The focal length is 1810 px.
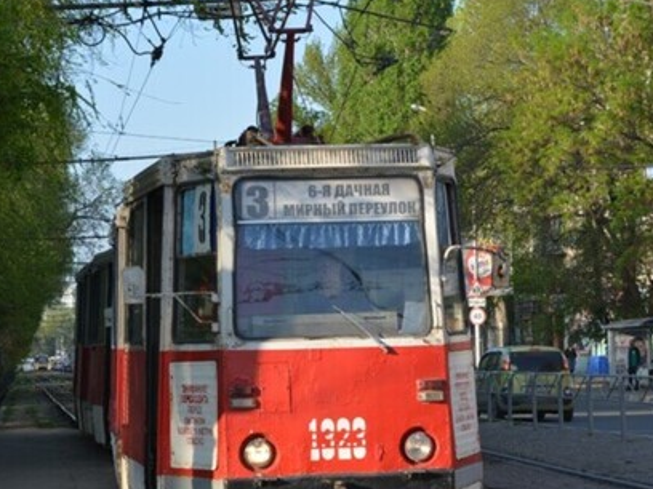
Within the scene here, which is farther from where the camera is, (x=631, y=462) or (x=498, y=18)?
(x=498, y=18)

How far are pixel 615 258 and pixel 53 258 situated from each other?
22.1 metres

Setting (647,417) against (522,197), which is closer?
(647,417)

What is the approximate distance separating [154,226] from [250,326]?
59.5 inches

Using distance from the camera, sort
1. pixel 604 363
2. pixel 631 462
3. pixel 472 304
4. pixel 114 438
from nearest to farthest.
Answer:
pixel 114 438 < pixel 631 462 < pixel 472 304 < pixel 604 363

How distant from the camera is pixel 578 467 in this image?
2341 cm

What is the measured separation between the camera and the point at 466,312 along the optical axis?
40.1 ft

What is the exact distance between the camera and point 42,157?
19.5 meters

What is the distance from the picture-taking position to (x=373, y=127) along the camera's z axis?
2652 inches

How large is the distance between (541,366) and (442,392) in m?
26.8

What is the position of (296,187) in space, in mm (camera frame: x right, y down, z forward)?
(-194, -374, 11953)

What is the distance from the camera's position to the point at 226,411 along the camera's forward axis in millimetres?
11605

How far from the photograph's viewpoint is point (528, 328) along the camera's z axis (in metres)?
67.1

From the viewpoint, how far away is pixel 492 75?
207 feet

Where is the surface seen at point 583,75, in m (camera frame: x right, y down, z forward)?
(7.90, -5.20, 55.47)

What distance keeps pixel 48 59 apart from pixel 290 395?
281 inches

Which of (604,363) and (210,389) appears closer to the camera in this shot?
(210,389)

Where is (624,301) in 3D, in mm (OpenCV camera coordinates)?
(9613, 1833, 58066)

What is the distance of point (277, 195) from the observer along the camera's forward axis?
39.2ft

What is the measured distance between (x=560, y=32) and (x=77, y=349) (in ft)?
97.9

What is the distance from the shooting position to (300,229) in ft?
39.0

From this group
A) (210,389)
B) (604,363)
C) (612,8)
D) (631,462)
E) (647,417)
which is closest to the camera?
(210,389)

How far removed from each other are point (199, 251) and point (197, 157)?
63 cm
